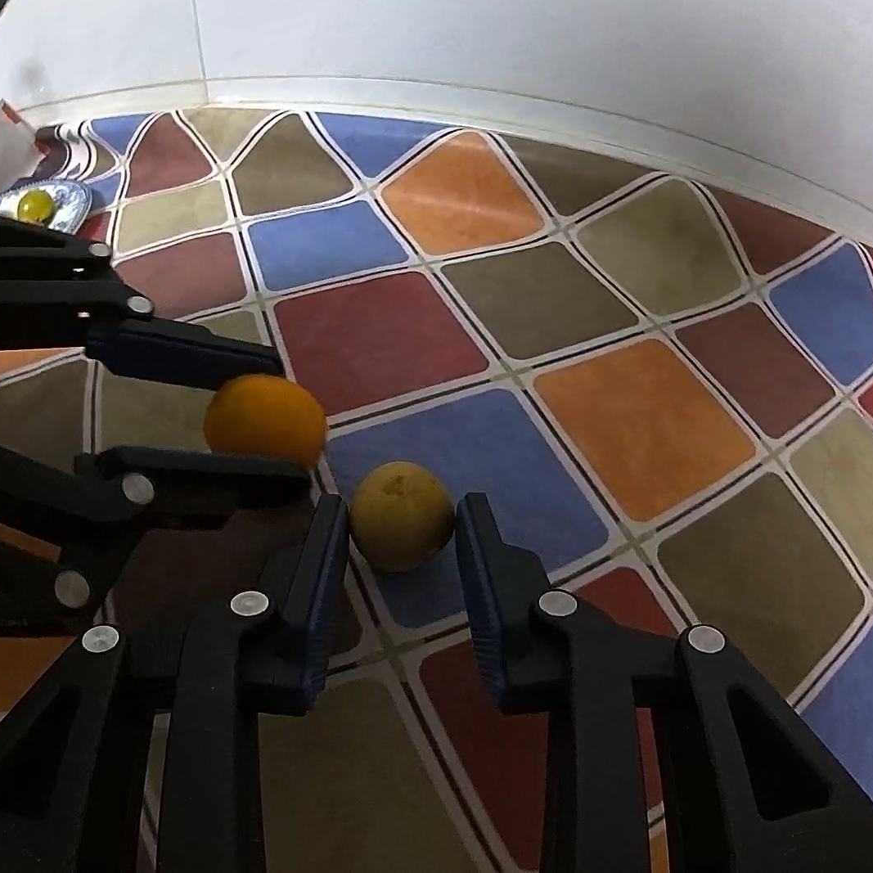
Viewing this image upside down (turned, not mirrored), which side of the small yellow-green fruit at 37,202 is the yellow fruit at 401,509 on, right or left?
left
Suppose the image were accidentally flipped horizontally. Would the small yellow-green fruit at 37,202 then show up to the left or right of the yellow fruit at 401,509?
right
If the camera's far clipping plane were pulled steadily inward, which of the small yellow-green fruit at 37,202 or the yellow fruit at 401,509 would get clipped first?
the small yellow-green fruit
